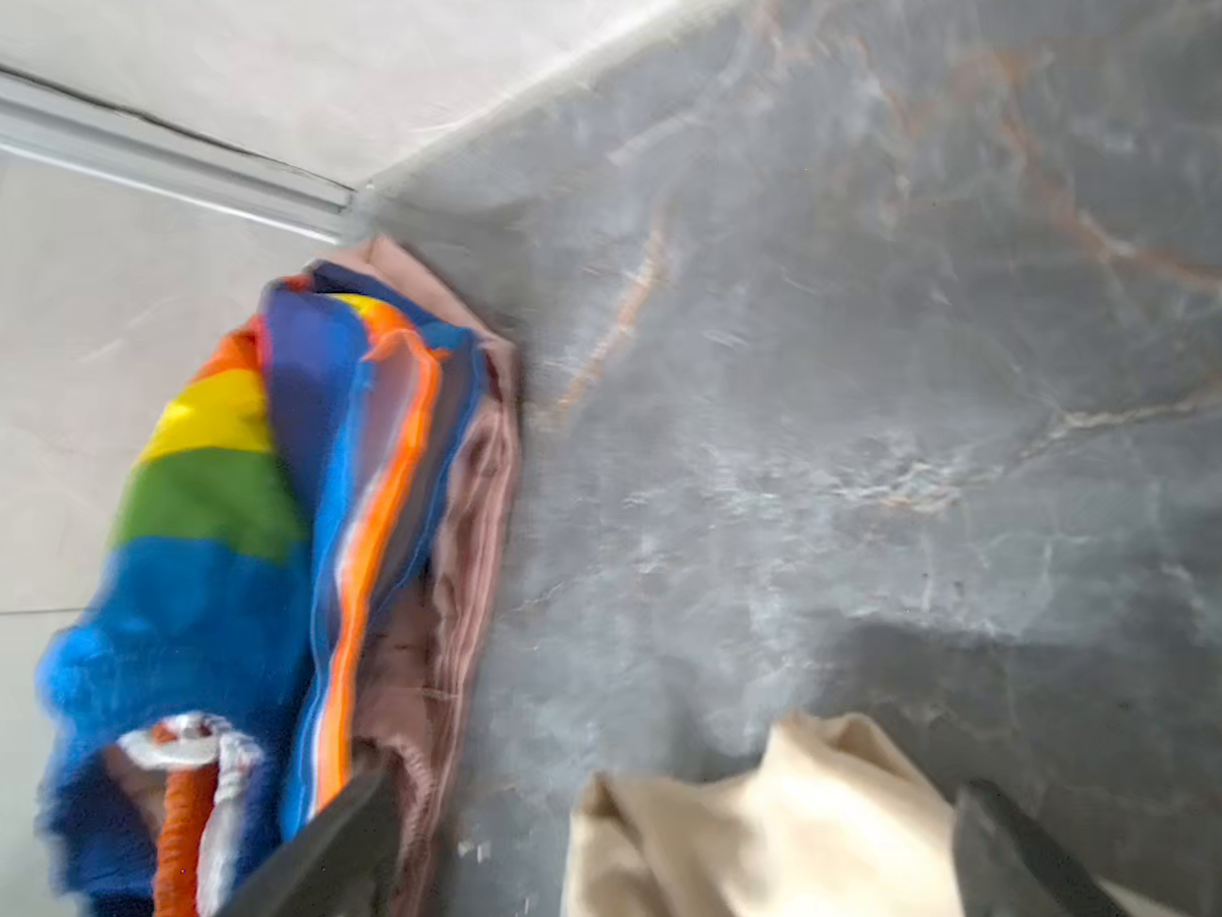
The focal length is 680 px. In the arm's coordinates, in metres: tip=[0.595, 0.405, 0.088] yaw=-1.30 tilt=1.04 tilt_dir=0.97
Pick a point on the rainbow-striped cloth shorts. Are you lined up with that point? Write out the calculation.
Rainbow-striped cloth shorts: at (216, 526)
Going straight down, the gripper lands at: (885, 750)
Error right in the image ≈ -0.222 m
Error up in the image ≈ 0.052 m
Image right, in the arm's axes = (cos(yaw), sin(yaw)) = (cos(-1.30), sin(-1.30)) = (0.267, -0.964)
Image up, in the arm's axes = (-sin(yaw), cos(yaw)) = (0.964, 0.267)
Move = error right × image right + error up × image up = -0.222 × (0.267, -0.964) + 0.052 × (0.964, 0.267) = (-0.009, 0.228) m
New position = tip + move = (0.595, 0.405) + (-0.009, 0.228) = (0.586, 0.633) m
Distance to move = √((-0.009)² + 0.228²) = 0.228 m
Lined up (within 0.02 m)? 0.228 ≥ 0.02, so no
